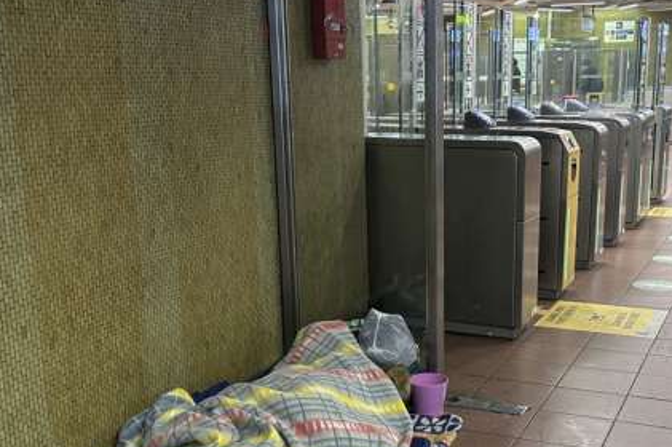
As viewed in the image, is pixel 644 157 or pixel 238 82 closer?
pixel 238 82

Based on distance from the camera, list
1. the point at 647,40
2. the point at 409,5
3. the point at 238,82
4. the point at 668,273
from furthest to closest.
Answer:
the point at 647,40, the point at 668,273, the point at 409,5, the point at 238,82

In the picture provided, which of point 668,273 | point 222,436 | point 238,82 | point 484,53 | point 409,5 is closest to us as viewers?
point 222,436

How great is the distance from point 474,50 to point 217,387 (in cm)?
408

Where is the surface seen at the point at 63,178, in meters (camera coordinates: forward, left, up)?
(2.67, 0.79, 0.13)

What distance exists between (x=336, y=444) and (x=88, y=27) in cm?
148

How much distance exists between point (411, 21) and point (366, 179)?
0.91 metres

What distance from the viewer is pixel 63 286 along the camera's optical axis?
2673mm

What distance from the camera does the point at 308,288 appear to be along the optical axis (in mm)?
3945

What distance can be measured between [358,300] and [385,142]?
791 millimetres

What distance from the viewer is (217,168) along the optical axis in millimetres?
3351

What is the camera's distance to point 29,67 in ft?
8.38

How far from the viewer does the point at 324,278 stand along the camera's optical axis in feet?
13.3

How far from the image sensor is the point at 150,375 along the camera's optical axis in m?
3.05

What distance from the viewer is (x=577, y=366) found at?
3853 mm

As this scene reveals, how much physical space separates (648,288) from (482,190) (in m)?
1.67

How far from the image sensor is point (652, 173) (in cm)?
821

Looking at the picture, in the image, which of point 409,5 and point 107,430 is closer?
point 107,430

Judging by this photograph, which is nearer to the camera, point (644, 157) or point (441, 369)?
point (441, 369)

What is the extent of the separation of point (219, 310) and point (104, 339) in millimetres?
625

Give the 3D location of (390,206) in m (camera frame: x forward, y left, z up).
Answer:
(4.39, -0.27, 0.08)

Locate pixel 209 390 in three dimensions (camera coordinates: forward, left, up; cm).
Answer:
(333, 47, -63)

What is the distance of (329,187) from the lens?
4075 mm
